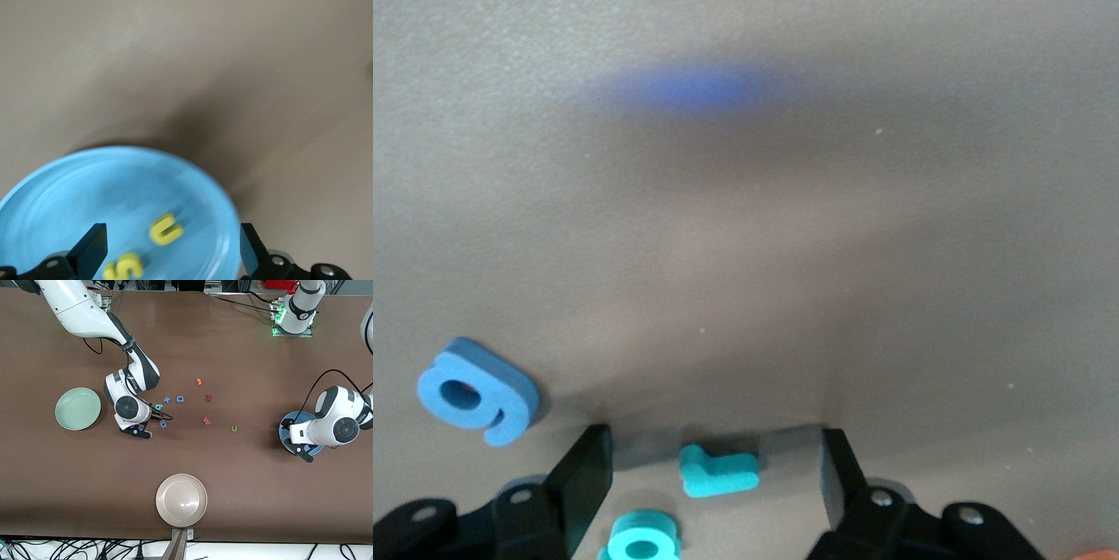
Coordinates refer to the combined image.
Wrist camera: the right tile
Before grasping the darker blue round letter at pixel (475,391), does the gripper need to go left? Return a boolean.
true

